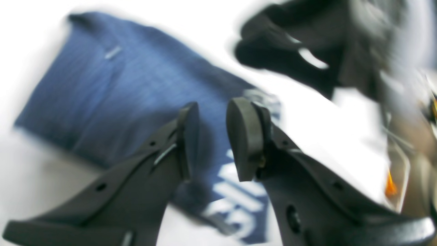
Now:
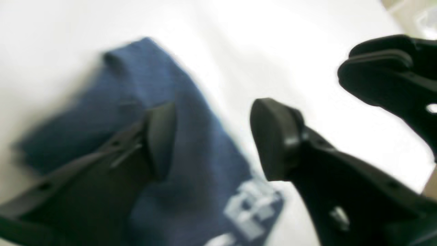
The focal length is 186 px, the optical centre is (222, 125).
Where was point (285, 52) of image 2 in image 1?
[228, 38]
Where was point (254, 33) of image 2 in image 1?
[189, 24]
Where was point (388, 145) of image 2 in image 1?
[349, 108]
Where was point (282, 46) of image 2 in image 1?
[223, 33]
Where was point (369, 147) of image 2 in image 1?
[333, 115]
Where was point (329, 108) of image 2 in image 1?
[287, 86]
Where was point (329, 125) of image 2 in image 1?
[292, 104]
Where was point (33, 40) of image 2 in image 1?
out of view
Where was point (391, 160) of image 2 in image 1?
[355, 122]
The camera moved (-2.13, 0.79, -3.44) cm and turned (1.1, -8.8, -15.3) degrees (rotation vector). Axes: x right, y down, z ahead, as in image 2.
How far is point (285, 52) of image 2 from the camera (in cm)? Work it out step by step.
Match in image 1: (228, 38)
Lens distortion: small
Corrected for the turn = (228, 38) rotated by (-1.1, 8.8, 15.3) degrees = (279, 49)
Shift in x = 279 - 285 = -6 px, too small to triangulate
Estimated depth ≈ 32.7 cm
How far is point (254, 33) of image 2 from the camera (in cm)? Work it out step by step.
Match in image 1: (189, 24)
Lens distortion: small
Corrected for the turn = (189, 24) rotated by (-1.1, 8.8, 15.3) degrees = (245, 28)
Shift in x = 245 - 254 = -9 px, too small to triangulate
Estimated depth ≈ 31.6 cm
